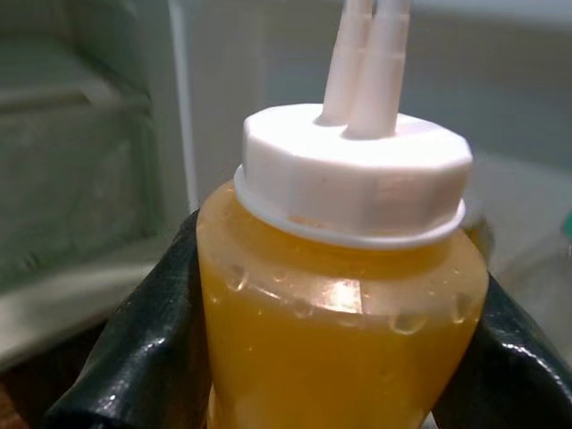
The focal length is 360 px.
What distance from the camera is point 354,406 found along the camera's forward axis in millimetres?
57

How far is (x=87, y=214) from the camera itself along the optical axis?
480 mm

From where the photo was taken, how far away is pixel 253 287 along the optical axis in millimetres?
53

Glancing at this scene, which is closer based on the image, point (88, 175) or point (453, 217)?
point (453, 217)

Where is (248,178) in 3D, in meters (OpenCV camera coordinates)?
(-0.006, -0.006, 0.062)

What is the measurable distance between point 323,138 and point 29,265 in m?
0.53

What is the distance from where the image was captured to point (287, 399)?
0.06 metres

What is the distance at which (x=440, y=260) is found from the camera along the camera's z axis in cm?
6.1

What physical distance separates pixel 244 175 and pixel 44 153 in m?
0.44

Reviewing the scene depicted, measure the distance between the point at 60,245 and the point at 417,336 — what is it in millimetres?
529

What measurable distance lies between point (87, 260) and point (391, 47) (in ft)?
1.78

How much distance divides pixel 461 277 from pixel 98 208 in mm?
512

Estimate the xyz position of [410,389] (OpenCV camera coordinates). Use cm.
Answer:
(2.0, 2.8, 5.8)

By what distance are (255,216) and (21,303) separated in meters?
0.50

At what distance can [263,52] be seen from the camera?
0.917ft

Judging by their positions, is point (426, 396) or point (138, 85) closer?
point (426, 396)

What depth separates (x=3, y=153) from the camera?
1.264 feet

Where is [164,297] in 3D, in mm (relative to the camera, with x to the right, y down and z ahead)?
(-20, 14, 58)

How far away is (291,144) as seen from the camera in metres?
0.06

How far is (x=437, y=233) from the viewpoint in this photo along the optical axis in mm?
59
